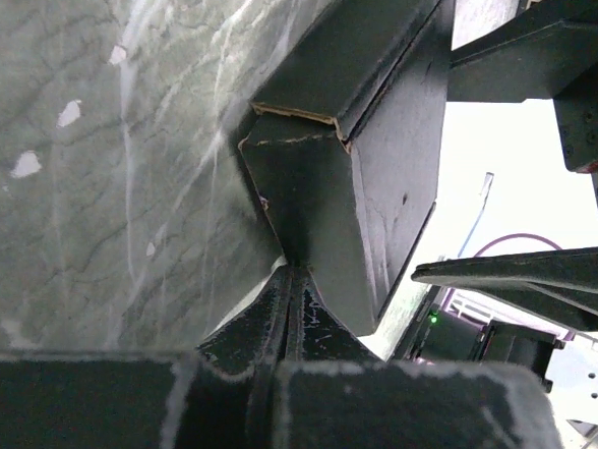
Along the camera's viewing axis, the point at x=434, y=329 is 19.8 in out.
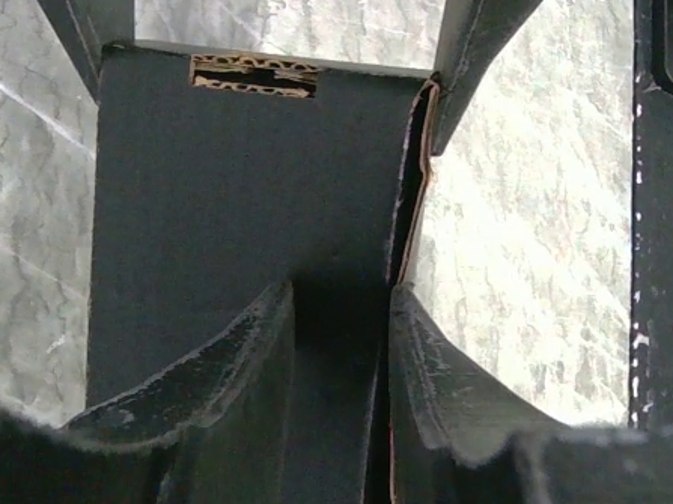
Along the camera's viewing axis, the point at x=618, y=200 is 12.4 in out.
